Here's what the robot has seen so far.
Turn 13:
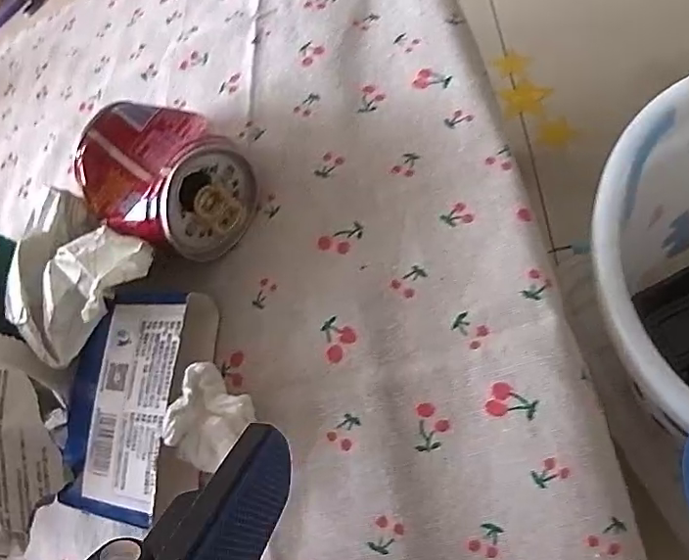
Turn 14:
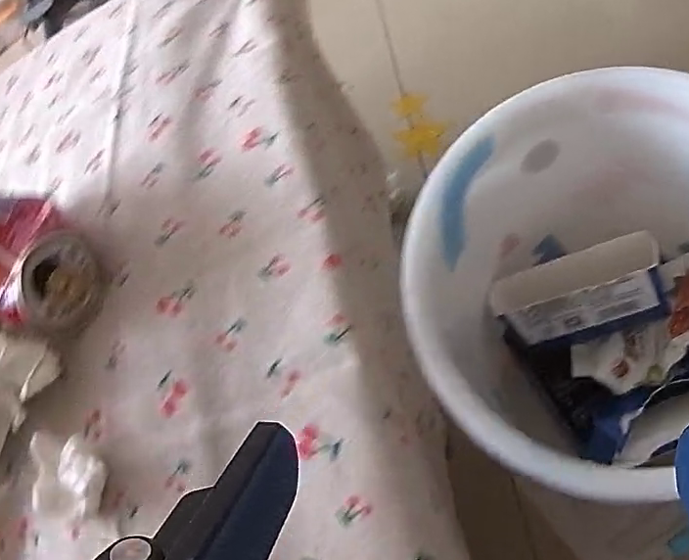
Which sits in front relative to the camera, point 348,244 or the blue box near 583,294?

point 348,244

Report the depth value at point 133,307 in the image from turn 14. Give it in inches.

10.4

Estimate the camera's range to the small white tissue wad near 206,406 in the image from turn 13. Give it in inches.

8.4

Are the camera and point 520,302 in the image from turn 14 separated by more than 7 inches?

yes

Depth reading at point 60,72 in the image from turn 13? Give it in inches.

15.0

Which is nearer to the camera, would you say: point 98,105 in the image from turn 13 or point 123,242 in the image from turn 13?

point 123,242 in the image from turn 13

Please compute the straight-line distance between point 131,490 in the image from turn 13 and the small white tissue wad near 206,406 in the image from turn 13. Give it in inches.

1.7

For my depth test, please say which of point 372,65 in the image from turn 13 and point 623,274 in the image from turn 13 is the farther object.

point 372,65 in the image from turn 13

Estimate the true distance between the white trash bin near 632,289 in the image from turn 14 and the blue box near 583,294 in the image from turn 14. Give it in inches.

1.0

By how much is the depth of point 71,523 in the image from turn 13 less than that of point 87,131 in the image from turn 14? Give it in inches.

3.9

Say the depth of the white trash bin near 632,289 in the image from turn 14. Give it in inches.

11.4

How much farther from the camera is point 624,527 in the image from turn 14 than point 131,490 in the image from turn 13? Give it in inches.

4.6

